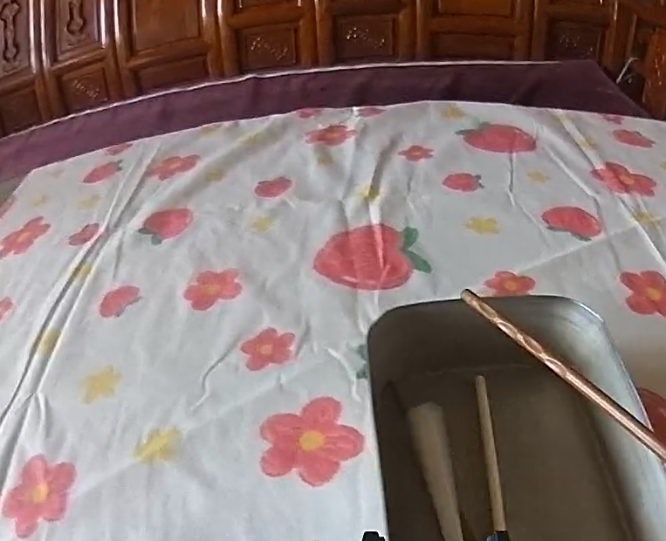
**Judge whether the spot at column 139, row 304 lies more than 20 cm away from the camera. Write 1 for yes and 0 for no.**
1

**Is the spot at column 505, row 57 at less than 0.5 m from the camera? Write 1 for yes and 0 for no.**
0

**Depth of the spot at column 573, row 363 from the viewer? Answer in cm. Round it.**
27 cm

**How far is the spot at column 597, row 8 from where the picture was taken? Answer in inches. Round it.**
42 in

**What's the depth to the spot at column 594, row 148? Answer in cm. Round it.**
53 cm

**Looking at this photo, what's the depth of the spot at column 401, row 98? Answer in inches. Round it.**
38 in

